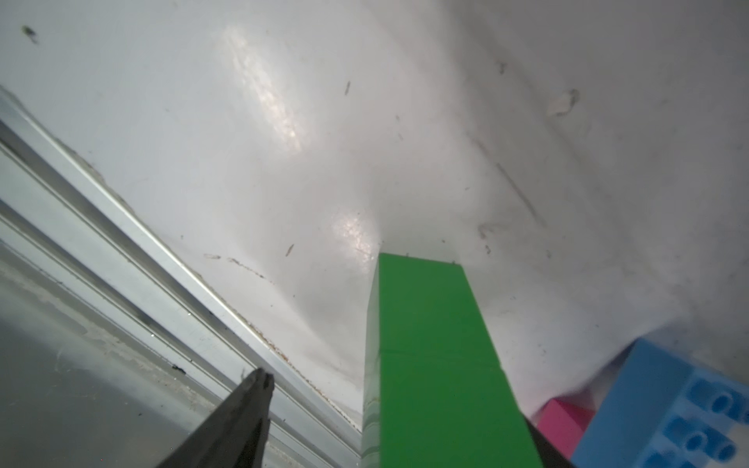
<question>Work out whether, in its camera frame, the gripper shifts up or down to point straight at the blue brick at <668, 409>.</question>
<answer>down</answer>
<question>What is the depth gap between the gripper fingertips and the pink brick at <562, 426>, along the approach direction only? I need it in cm. Number only.</question>
<answer>1.7</answer>
<question>Lining up with the pink brick at <562, 426> — what's the left/right and up/down move for the gripper? I need it in cm.</question>
<answer>10.0 right; 5.3 down</answer>
<question>From the fingertips, how would one move along the gripper's axes to arrive at the metal rail at <121, 251>? I need it in cm.</question>
<answer>9.8 left; 3.5 up; 2.8 forward</answer>
<question>lateral offset of the blue brick at <668, 409> from the gripper fingers? I need it in cm.</question>
<answer>11.4 right</answer>
<question>What is the depth value of the blue brick at <668, 409>? I need it in cm. Number only.</question>
<answer>9.9</answer>
